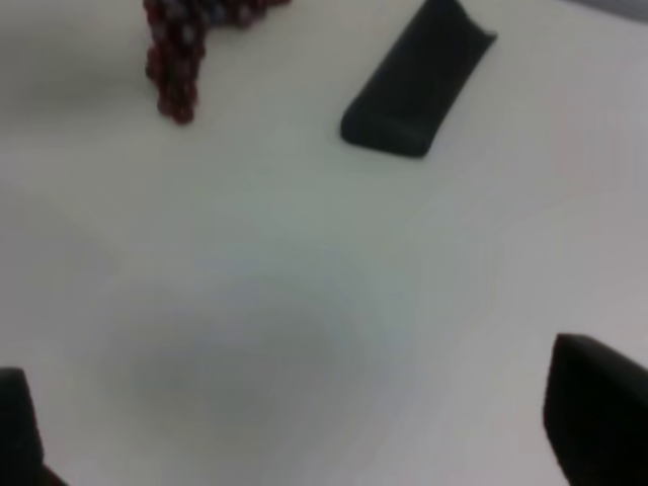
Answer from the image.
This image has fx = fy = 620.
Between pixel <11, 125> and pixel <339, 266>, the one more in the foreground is pixel <339, 266>.
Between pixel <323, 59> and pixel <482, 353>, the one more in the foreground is pixel <482, 353>.
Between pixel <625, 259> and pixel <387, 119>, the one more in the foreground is pixel <625, 259>.
